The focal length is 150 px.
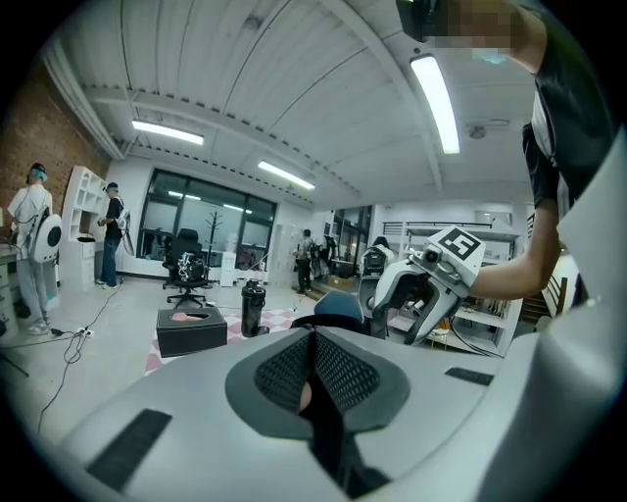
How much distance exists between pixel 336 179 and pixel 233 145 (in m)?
2.231

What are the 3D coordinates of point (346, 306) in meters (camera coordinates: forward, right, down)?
(1.272, 0.315, 0.484)

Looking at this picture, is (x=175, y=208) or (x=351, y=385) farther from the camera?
(x=175, y=208)

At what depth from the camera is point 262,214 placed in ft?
13.556

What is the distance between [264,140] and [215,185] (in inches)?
86.73

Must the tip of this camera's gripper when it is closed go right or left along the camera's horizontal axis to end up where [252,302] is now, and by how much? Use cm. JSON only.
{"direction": "left", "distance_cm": 21.6}

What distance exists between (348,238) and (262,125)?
13.401 feet

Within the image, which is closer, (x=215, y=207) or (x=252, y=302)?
(x=252, y=302)

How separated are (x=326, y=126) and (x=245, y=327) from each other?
8.016 feet

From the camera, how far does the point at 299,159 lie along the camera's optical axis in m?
2.448

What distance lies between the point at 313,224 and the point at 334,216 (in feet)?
2.763

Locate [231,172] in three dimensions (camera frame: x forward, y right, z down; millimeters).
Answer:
(3246, -2035, -2070)

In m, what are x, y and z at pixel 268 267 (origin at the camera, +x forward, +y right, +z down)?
(4.151, -1.220, 0.413)

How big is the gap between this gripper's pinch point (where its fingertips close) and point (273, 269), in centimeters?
403.9

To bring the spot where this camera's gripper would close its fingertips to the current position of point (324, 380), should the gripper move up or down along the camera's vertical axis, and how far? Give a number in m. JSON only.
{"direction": "down", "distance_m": 0.033}

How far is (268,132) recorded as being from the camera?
193.8 centimetres

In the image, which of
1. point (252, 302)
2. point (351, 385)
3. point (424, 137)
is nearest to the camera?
point (351, 385)

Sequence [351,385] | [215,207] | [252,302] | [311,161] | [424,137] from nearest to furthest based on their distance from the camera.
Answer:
[351,385] → [252,302] → [424,137] → [311,161] → [215,207]

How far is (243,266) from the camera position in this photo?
3810 mm

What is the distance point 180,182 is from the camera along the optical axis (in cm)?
272.9

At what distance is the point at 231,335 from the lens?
0.472 meters

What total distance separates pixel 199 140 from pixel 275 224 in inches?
111.78

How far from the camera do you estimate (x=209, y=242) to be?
322.3cm

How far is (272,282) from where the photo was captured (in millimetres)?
3961

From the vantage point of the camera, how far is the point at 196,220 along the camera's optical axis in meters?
3.053

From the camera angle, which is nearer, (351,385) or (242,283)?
(351,385)

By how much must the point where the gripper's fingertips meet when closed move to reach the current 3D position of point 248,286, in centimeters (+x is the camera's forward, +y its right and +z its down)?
(39.9, -23.8, 7.1)
